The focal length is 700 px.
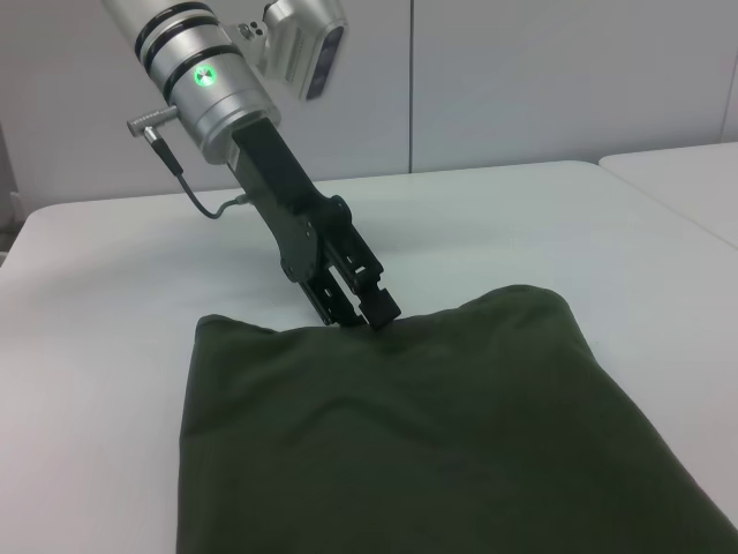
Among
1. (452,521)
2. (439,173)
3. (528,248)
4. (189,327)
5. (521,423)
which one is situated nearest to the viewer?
(452,521)

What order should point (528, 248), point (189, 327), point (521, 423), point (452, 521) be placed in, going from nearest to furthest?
point (452, 521), point (521, 423), point (189, 327), point (528, 248)

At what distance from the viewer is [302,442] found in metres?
0.370

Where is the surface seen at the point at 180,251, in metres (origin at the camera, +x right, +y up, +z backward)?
(-0.169, 0.024, -0.608)

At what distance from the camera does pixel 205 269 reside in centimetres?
57.5

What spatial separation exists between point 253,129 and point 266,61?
83mm

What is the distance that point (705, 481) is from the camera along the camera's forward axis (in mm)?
347

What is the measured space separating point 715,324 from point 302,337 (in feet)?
0.918

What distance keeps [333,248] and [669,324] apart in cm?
23.6

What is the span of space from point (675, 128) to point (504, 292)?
45.6 cm

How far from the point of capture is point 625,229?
2.068ft

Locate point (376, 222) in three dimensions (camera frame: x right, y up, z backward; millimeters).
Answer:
(1, 54, -658)

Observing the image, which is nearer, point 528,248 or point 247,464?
point 247,464

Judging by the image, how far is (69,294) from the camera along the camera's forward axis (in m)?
0.539

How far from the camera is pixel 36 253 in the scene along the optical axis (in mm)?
606

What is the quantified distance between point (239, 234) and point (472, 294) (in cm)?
23.2

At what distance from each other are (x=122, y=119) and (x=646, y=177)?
1.783ft

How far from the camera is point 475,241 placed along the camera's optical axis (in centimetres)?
61.5

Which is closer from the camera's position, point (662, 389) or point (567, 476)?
point (567, 476)

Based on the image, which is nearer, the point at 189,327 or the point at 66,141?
the point at 189,327

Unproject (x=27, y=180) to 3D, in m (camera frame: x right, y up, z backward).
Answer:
(-0.343, 0.097, -0.696)

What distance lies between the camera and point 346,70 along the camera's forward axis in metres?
0.718

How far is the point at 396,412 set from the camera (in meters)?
0.393
